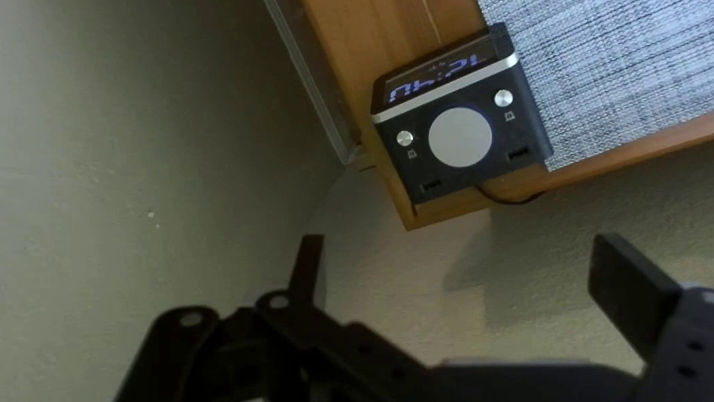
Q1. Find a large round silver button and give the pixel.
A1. column 460, row 138

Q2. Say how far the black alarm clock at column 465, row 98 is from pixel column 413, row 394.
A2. 9.6 in

